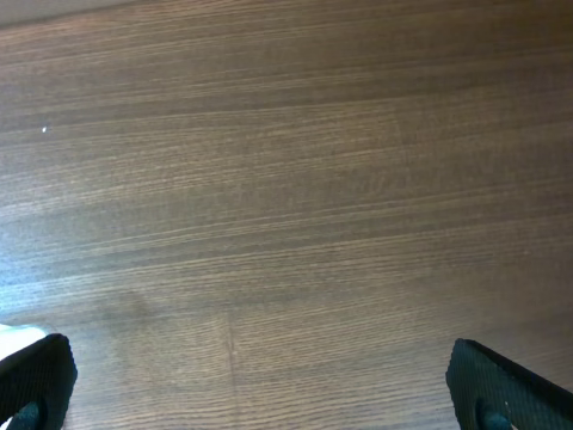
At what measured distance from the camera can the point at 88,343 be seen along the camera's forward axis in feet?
0.950

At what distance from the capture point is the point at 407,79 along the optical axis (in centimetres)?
34.8

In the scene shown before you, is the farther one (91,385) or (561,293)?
(561,293)

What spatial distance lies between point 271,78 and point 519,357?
303 mm

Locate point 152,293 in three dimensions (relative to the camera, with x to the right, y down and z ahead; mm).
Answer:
(-107, 62, 300)

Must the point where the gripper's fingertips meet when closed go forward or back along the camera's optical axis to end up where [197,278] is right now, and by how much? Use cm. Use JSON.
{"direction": "forward", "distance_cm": 21.0}

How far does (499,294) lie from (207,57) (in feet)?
1.033

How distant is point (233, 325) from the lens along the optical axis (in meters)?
0.300

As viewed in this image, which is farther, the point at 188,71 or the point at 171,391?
the point at 188,71

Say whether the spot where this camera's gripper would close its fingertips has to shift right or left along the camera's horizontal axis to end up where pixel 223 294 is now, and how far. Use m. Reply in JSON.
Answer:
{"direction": "left", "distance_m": 0.043}

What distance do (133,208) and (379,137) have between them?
0.705 feet

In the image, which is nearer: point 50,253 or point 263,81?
point 50,253

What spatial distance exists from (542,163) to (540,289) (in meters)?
0.107

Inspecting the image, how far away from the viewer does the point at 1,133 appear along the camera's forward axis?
31.4 cm

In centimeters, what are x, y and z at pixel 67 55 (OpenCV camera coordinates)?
(-19.6, -14.3, 33.0)

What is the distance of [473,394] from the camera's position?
0.087 m

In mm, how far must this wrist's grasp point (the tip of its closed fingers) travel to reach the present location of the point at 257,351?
216

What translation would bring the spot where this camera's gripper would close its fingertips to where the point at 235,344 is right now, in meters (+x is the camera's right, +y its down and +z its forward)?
(-0.033, 0.066, 0.203)

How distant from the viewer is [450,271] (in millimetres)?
320

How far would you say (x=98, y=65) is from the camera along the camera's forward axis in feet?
1.085

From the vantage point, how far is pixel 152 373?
0.289 m

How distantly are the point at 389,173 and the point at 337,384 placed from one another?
0.568 feet

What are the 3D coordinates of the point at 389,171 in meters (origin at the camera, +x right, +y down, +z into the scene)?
(0.086, -0.037, 0.331)

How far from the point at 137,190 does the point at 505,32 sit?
357 mm

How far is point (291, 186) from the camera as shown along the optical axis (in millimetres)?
323
